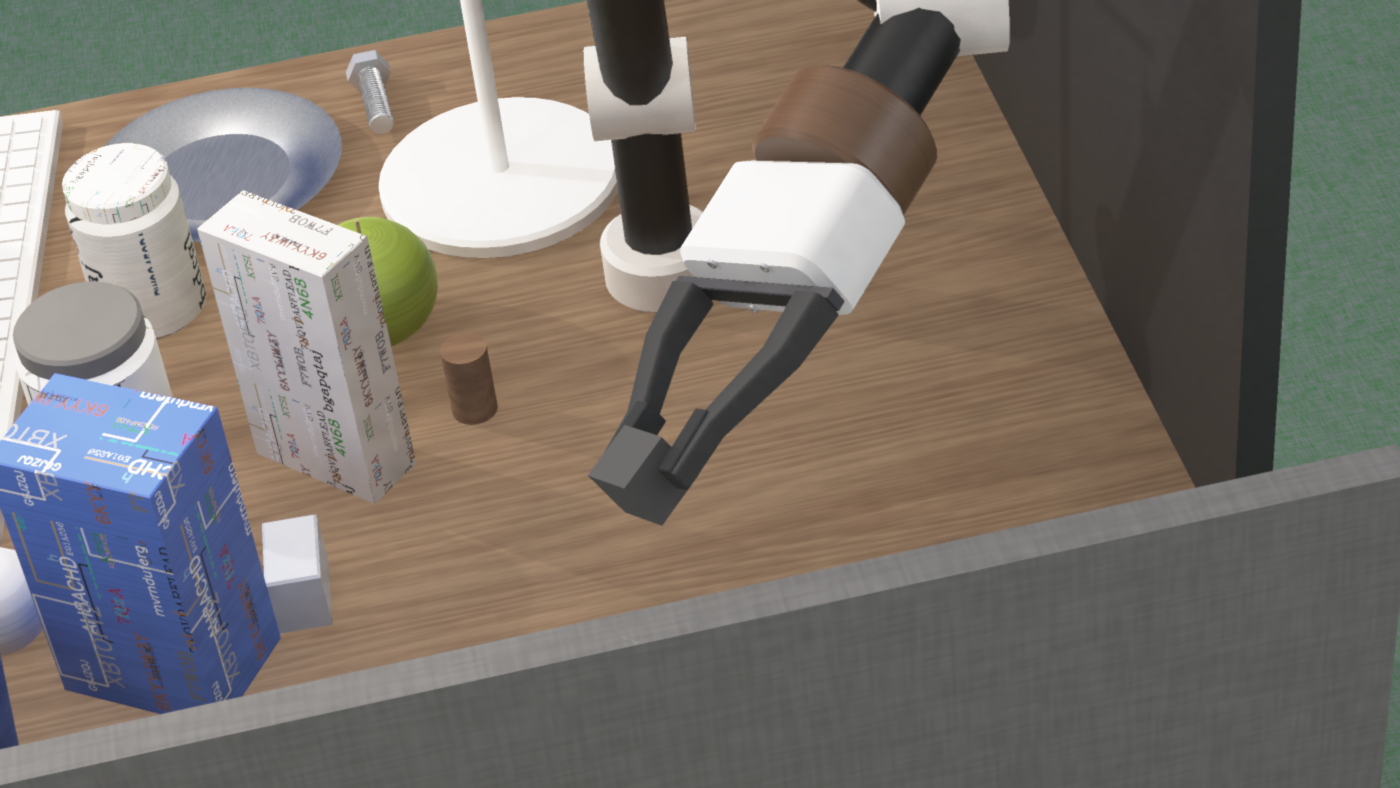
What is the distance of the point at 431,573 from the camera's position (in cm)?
150.8

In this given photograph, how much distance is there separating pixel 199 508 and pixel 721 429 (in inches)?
12.67

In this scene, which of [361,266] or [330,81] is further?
[330,81]

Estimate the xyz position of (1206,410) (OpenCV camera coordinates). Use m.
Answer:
(0.261, 0.009, 1.452)

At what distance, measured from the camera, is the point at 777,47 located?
1844 mm

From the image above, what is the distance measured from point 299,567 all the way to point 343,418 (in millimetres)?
93

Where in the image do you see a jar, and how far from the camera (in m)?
(135, 232), 1.618 m

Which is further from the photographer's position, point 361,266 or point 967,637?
point 361,266

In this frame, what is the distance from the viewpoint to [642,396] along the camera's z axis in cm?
121.6

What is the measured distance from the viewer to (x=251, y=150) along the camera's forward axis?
1.804 metres

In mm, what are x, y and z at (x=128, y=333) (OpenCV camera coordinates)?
(-305, -32, 1503)

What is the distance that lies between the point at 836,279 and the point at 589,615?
34.4 centimetres

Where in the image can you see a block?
(297, 573)

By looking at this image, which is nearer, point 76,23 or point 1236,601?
point 1236,601

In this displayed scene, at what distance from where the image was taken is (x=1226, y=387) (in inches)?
55.40

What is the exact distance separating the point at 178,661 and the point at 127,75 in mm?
1965

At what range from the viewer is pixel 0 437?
160.1 centimetres

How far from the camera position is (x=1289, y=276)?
9.228ft

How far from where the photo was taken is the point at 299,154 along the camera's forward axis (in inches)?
70.47
